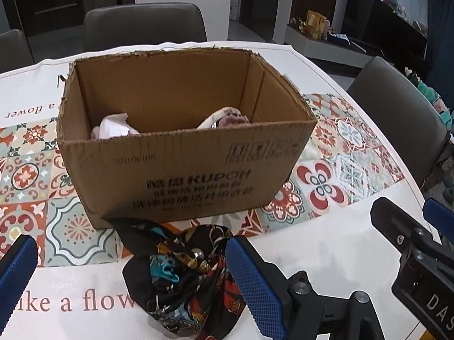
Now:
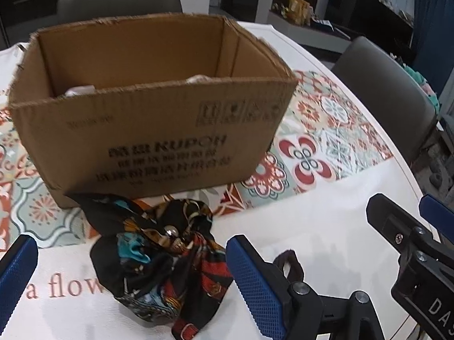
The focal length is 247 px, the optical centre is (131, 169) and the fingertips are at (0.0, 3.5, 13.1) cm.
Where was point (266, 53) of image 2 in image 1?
[289, 91]
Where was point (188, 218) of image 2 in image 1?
[213, 242]
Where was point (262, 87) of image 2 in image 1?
[285, 130]
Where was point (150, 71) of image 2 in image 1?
[179, 101]
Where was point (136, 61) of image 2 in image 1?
[167, 92]
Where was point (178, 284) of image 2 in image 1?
[203, 301]
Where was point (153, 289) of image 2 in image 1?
[181, 305]
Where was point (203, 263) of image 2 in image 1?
[225, 283]
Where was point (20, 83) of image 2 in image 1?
[65, 117]
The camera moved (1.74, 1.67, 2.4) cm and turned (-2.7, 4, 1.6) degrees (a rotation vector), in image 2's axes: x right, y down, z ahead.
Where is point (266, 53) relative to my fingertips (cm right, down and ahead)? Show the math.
Match in image 1: (289, 91)
Lens distortion: too large to triangulate
Depth by eye ≈ 20.0 cm
Right of the camera ≈ 13.5 cm
Down from the camera ≈ -11.6 cm
From the fingertips = (right, down, depth) - fingertips = (13.5, -11.6, 20.0) - (0.0, 3.5, 13.1) = (13.5, -15.1, 6.9) cm
Would closing now pinch that exact spot? no
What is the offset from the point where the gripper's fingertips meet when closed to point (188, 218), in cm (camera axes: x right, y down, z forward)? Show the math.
Match in image 1: (213, 242)
Lens distortion: small
Corrected for the turn = (213, 242) rotated by (2.7, -4, -1.6) degrees = (195, 226)
Disparity in y = 226 - 218 = 8 px, too small to triangulate
Depth by eye ≈ 23.1 cm
Right of the camera ≈ 5.5 cm
Down from the camera ≈ 4.7 cm
From the fingertips = (right, down, depth) - fingertips = (5.5, 4.7, 23.1) - (0.0, 3.5, 13.1) = (5.5, 1.2, 10.0) cm
Would closing now pinch that exact spot? no
